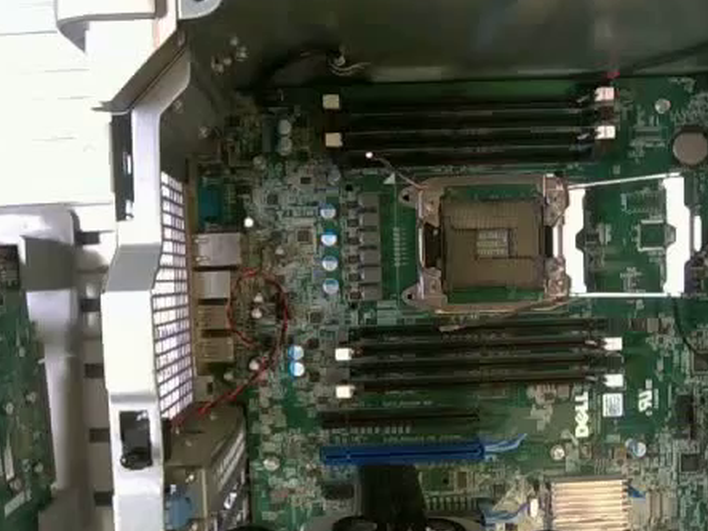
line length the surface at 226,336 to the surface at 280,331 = 3 cm
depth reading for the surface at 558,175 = 37 cm
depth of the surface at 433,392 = 36 cm
